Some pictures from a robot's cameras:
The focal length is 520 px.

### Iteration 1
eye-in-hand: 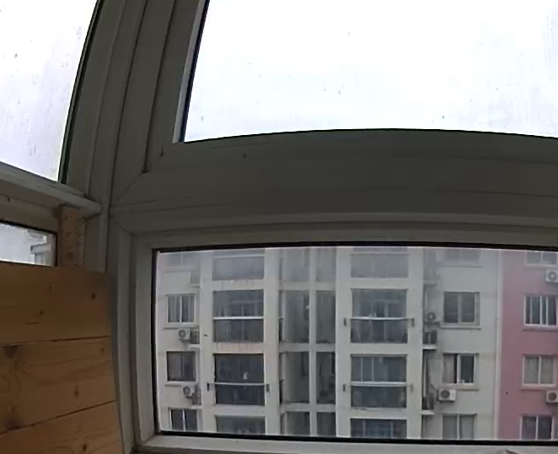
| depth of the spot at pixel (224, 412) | 0.75m |

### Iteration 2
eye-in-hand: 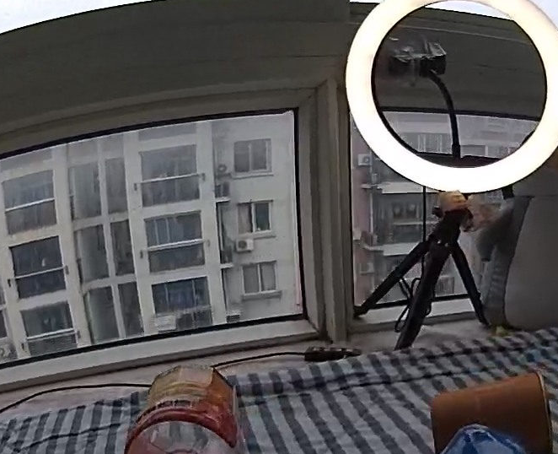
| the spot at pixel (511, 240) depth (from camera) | 0.66m |
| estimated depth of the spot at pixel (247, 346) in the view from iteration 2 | 0.67m |
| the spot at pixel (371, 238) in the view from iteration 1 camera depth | 0.71m |
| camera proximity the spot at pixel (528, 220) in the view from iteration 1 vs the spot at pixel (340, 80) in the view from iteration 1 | the spot at pixel (528, 220) in the view from iteration 1 |
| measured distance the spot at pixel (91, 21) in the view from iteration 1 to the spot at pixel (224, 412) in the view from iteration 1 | 0.69m |
